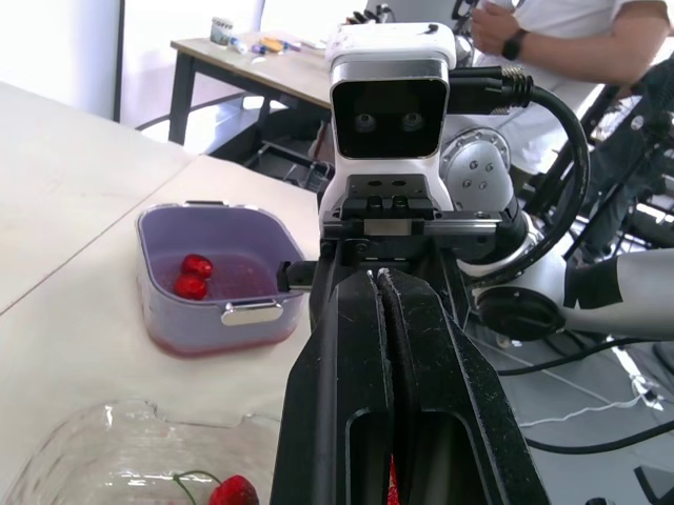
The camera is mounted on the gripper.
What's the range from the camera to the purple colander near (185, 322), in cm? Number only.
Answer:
32.6
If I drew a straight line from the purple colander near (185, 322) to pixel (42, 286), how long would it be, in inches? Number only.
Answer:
6.3
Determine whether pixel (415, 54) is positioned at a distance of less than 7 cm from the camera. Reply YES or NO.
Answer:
NO
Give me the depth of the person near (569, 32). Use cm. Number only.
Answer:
92.9
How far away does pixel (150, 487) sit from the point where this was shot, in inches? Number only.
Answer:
10.5
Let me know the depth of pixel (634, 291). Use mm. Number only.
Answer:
297
